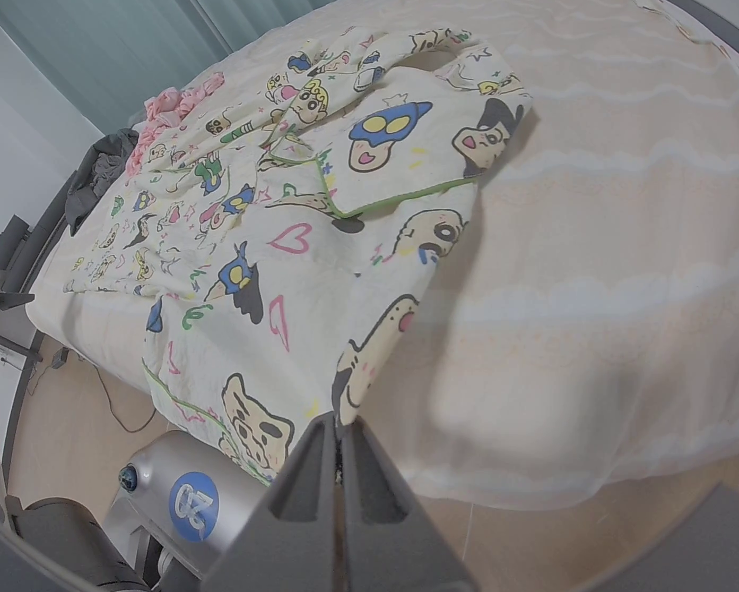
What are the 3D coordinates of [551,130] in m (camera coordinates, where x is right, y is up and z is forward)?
(0.115, 0.097, 0.135)

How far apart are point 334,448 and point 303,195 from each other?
13.3 cm

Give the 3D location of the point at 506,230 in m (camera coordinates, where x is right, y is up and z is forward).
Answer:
(0.065, 0.029, 0.122)

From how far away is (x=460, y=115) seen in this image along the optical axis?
4.95 inches

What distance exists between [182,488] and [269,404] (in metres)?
0.343

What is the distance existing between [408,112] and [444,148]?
0.112 ft

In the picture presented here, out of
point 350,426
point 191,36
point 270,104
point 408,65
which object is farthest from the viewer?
point 191,36

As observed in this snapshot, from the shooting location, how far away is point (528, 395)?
97 mm

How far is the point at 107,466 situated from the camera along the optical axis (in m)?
0.627

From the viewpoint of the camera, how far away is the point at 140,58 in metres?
1.022

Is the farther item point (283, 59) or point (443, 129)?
point (283, 59)

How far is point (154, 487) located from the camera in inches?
11.25

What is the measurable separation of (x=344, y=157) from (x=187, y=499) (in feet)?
1.437

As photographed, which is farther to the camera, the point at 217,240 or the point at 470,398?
the point at 217,240

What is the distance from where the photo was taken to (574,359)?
0.094 metres

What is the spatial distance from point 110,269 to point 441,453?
40.1 centimetres

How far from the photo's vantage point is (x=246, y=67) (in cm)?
54.1

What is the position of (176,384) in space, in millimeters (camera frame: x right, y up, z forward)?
(-111, -54, 134)

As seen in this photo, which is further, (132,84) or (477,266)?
(132,84)

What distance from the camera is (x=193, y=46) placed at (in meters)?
1.044

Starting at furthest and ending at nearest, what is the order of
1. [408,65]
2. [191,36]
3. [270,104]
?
1. [191,36]
2. [270,104]
3. [408,65]

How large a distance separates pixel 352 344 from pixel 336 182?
9.7cm

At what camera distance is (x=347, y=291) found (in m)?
0.116
